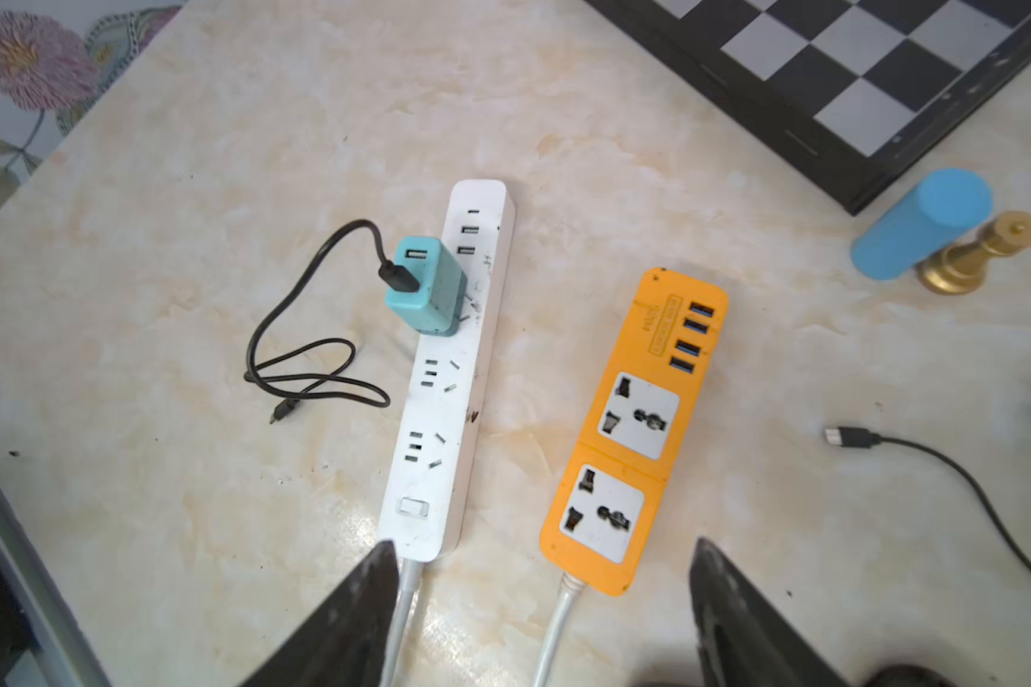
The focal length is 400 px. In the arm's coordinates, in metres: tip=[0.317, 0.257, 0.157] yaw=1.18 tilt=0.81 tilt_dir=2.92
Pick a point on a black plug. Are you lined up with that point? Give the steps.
Black plug: at (395, 273)
Going straight down, the gripper lands at: (583, 527)
Error right in the image ≈ -0.086 m
Error up in the image ≈ 0.111 m
Image right, in the arm's axes = (cos(yaw), sin(yaw)) = (cos(1.18), sin(1.18)) = (0.381, 0.925)
Image up, in the arm's axes = (-sin(yaw), cos(yaw)) = (-0.925, 0.381)
Move = error right × image right + error up × image up = -0.086 × (0.381, 0.925) + 0.111 × (-0.925, 0.381) = (-0.135, -0.037) m
New position = tip + move = (0.317, 0.257) + (-0.135, -0.037) = (0.182, 0.220) m
Length of the move = √((-0.135)² + (-0.037)²) = 0.140 m
Lined up (within 0.02 m)? 0.140 ≥ 0.02, so no
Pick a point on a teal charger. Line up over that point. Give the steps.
Teal charger: at (426, 308)
Going straight down, the gripper lands at: (583, 527)
Error right in the image ≈ -0.076 m
Error up in the image ≈ 0.101 m
Image right, in the arm's axes = (cos(yaw), sin(yaw)) = (cos(1.18), sin(1.18)) = (0.381, 0.925)
Image up, in the arm's axes = (-sin(yaw), cos(yaw)) = (-0.925, 0.381)
Move = error right × image right + error up × image up = -0.076 × (0.381, 0.925) + 0.101 × (-0.925, 0.381) = (-0.122, -0.032) m
New position = tip + move = (0.317, 0.257) + (-0.122, -0.032) = (0.195, 0.225) m
Length of the move = √((-0.122)² + (-0.032)²) = 0.126 m
Lined up already (within 0.02 m)? 0.126 ≥ 0.02, so no
